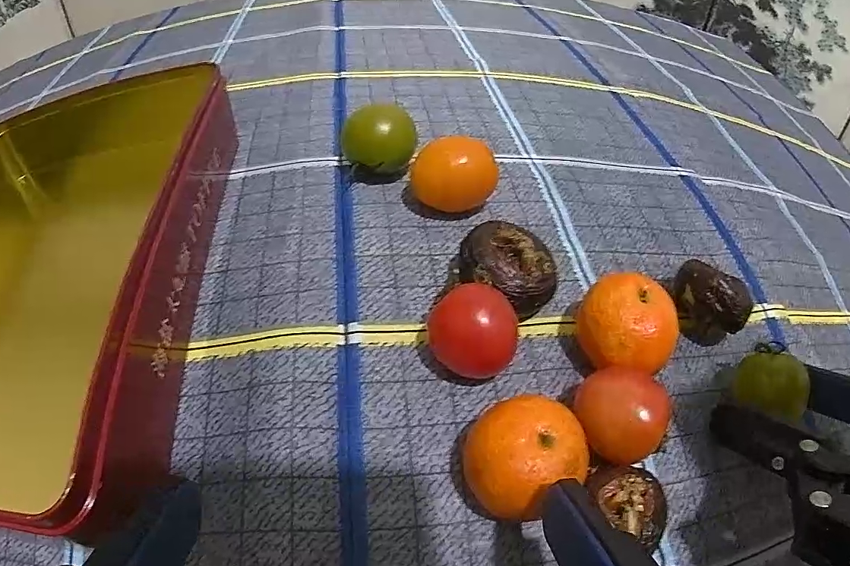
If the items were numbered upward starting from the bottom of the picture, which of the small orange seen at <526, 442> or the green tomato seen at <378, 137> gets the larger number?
the green tomato
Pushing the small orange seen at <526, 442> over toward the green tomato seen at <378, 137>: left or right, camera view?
left
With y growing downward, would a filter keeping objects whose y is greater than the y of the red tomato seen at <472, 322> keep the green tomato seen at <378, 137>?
no
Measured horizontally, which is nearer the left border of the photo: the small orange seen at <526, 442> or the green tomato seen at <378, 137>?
the green tomato
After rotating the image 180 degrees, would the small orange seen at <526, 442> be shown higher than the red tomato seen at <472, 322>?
yes
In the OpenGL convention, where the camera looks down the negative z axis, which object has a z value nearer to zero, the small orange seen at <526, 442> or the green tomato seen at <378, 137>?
the small orange
